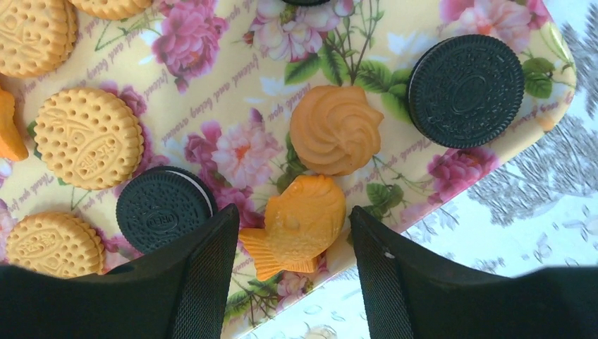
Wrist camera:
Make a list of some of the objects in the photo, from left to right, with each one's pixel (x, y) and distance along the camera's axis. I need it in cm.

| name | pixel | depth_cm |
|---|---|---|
| round beige biscuit | [34, 38] | 13.3 |
| swirl butter cookie | [58, 244] | 15.6 |
| swirl butter cookie | [89, 138] | 14.2 |
| black sandwich cookie | [162, 205] | 14.4 |
| floral tray | [214, 87] | 14.2 |
| swirl butter cookie | [334, 131] | 13.1 |
| black sandwich cookie | [465, 91] | 12.3 |

